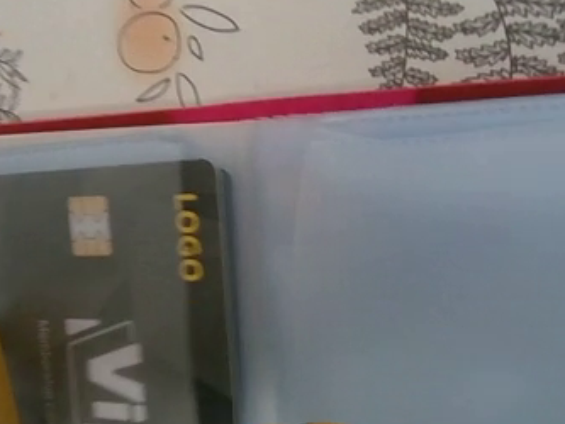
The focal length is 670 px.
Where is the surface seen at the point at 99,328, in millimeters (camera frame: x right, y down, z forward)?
(-34, 22, 125)

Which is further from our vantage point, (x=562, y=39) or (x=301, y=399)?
(x=301, y=399)

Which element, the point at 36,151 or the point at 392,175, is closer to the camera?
the point at 392,175

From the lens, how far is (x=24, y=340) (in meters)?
0.131

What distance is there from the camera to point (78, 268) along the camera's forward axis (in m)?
0.125

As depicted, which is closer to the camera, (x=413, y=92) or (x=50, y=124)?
(x=413, y=92)

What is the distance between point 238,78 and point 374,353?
0.053 metres

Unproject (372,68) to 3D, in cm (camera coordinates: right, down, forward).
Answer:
(1.5, -2.3, 10.8)

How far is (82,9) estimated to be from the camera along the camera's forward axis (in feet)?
0.412

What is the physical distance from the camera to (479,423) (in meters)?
0.107

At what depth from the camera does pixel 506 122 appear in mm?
102

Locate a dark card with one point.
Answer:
[116, 306]

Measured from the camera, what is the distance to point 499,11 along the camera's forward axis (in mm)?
100

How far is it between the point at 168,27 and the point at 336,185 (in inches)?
1.64

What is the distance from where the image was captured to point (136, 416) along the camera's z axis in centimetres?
12.4

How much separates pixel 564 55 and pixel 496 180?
21 millimetres

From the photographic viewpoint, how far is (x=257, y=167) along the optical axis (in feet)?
0.386

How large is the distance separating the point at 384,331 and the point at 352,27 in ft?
0.165
